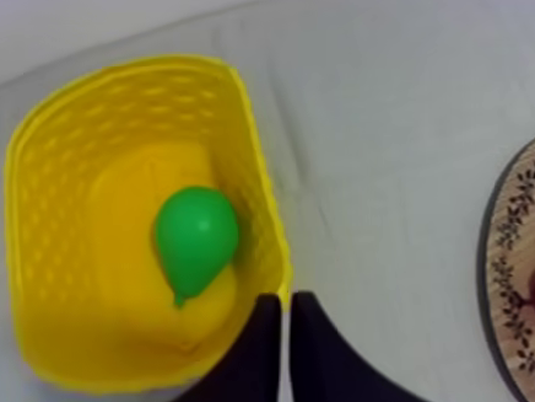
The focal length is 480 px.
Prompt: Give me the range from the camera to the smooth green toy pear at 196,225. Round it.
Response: 14 in from the camera.

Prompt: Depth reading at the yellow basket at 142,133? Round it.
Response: Around 16 in.

